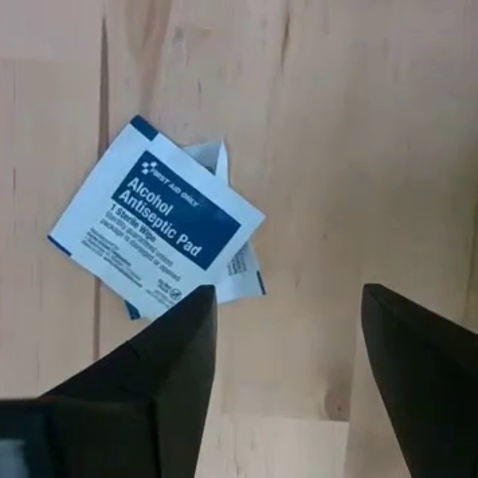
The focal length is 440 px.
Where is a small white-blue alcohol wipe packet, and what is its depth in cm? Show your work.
Pixel: (155, 227)
Edge pixels: (89, 174), (219, 276)
Span in the image = √((219 − 89)² + (276 − 174)²) = 165 px
Actual span ≈ 5.1 cm
Distance = focal length × actual span ÷ span in the image = 440 × 5.1 ÷ 165 = 13.6 cm
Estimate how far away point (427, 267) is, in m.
0.14
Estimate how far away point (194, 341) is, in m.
0.08
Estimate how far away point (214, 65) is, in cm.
13.4
